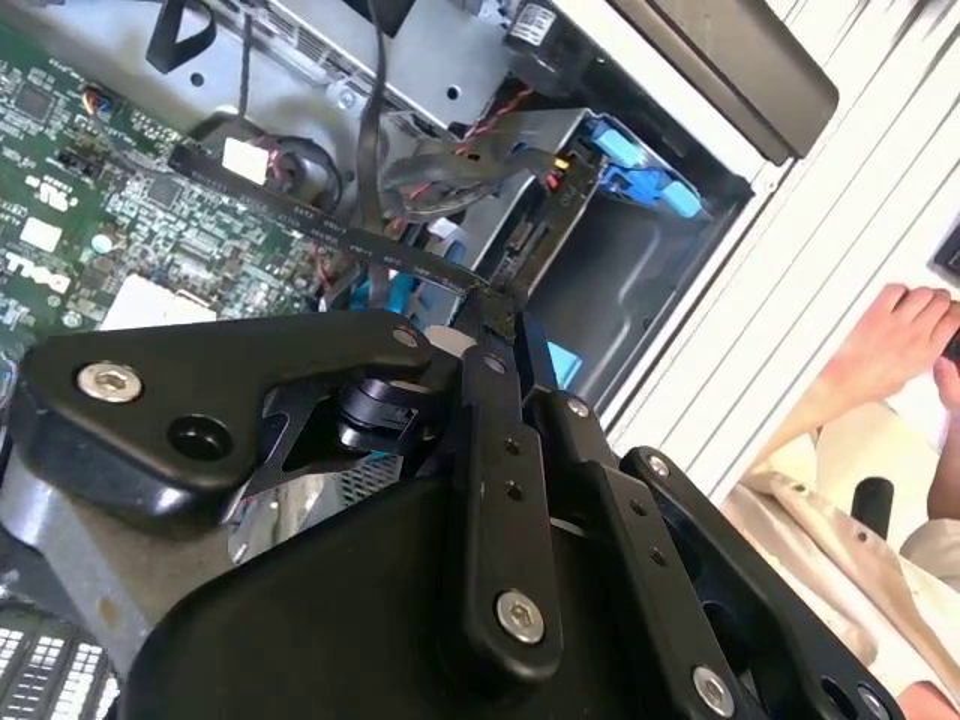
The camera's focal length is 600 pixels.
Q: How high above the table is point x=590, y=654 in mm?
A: 291
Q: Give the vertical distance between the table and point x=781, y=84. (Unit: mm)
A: 166
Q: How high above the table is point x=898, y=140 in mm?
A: 0
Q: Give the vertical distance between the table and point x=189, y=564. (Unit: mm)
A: 278
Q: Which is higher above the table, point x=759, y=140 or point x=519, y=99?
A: point x=759, y=140
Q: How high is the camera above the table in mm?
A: 336
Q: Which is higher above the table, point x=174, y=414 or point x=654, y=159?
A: point x=174, y=414
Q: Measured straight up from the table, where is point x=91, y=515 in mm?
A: 273
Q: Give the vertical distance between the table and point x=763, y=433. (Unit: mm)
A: 0
